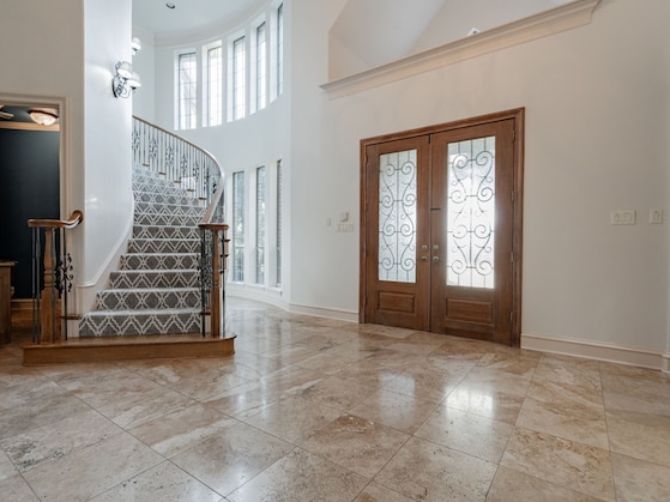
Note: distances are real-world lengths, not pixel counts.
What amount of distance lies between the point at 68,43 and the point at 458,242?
4.40 meters

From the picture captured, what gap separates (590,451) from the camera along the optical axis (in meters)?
1.87

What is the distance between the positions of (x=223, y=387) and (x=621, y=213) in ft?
11.9

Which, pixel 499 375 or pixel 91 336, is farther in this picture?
pixel 91 336

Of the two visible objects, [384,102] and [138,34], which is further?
[138,34]

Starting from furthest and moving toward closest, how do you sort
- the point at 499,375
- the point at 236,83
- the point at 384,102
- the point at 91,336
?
the point at 236,83, the point at 384,102, the point at 91,336, the point at 499,375

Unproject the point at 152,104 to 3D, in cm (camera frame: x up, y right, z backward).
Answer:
(350, -436, -903)

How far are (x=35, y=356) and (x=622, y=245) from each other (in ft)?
17.1

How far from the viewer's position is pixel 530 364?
126 inches

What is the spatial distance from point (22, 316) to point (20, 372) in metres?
2.71

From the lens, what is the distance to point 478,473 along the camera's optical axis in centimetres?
169

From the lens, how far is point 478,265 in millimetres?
3993

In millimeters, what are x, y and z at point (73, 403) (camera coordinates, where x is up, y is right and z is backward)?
(-1000, -1713, -2487)

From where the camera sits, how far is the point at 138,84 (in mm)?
4696

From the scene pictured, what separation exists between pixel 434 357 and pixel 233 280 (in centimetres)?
550

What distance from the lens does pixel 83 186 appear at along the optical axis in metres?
3.72

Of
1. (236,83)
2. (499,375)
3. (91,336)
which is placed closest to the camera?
(499,375)

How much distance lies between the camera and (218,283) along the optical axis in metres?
3.65

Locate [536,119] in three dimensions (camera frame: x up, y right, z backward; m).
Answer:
(1.30, 1.98, -3.61)

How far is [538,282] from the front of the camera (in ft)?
11.9

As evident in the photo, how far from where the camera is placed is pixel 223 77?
8.19 m

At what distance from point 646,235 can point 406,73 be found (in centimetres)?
300

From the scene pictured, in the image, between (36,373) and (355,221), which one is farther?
(355,221)
